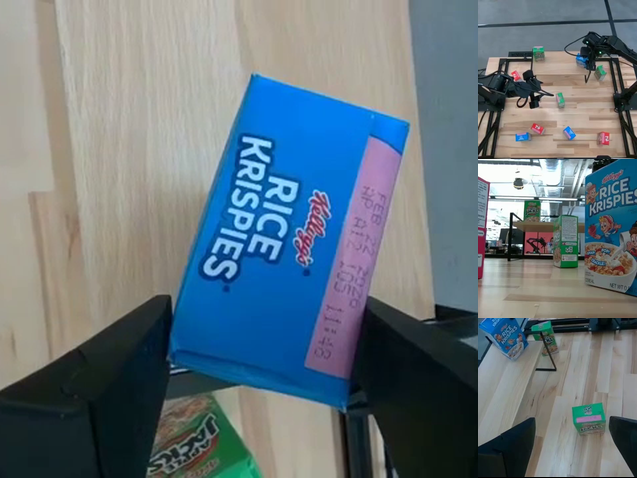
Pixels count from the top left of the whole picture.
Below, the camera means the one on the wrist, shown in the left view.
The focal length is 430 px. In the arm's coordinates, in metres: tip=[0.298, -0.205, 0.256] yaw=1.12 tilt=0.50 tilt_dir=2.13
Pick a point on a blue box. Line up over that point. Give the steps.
Blue box: pixel (288, 292)
Going straight down, the gripper lands at: (266, 315)
Offset right in the image ≈ -0.001 m
Offset up in the image ≈ 0.006 m
Image right, in the arm's axes = (cos(yaw), sin(yaw)) = (cos(1.12), sin(1.12)) = (0.436, 0.900)
Image up, in the arm's axes = (-sin(yaw), cos(yaw)) = (-0.900, 0.436)
Move = offset right × image right + offset up × image up = -0.001 × (0.436, 0.900) + 0.006 × (-0.900, 0.436) = (-0.006, 0.002) m
Target = tip + move = (0.298, -0.205) + (-0.006, 0.002) = (0.292, -0.203) m
Length of the move = √((-0.006)² + 0.002²) = 0.006 m
Already lined up (within 0.02 m)? 0.006 < 0.02, so yes
